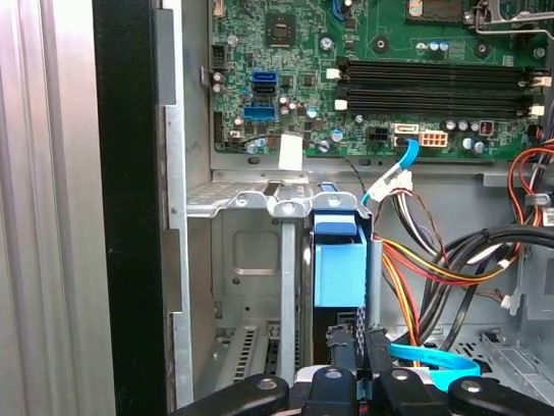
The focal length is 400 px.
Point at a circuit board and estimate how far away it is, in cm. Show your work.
Location: (318, 11)
Edges: (213, 55), (544, 55)
Apparent span = 544 - 213 = 331 px
Actual span ≈ 24.3 cm
Distance = focal length · actual span / apparent span = 400 · 24.3 / 331 = 29.4 cm
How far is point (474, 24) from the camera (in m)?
0.292
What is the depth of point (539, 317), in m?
0.283
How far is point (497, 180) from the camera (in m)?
0.317
